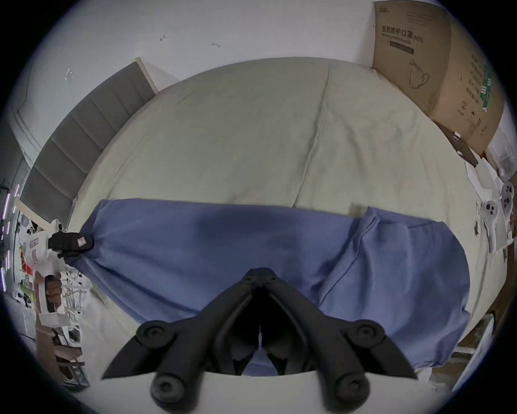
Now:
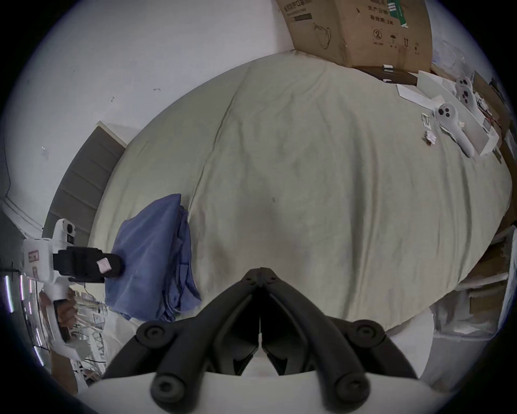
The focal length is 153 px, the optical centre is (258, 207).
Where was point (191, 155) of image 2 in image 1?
[277, 137]
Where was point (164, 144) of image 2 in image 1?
[221, 104]
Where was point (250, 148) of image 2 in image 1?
[370, 173]
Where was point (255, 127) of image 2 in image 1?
[369, 146]
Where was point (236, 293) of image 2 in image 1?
on the gripper
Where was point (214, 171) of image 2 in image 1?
[324, 180]
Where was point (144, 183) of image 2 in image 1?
[183, 143]
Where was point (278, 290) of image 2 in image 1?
on the gripper
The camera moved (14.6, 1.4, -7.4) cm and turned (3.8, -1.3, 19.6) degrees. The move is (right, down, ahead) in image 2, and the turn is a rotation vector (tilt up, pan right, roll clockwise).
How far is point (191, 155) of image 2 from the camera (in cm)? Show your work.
Match in image 1: (277, 137)
Lens distortion: too large to triangulate
Estimated depth: about 30.7 cm
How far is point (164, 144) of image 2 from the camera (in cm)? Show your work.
Match in image 1: (221, 104)
Lens distortion: too large to triangulate
Estimated depth: about 42.4 cm
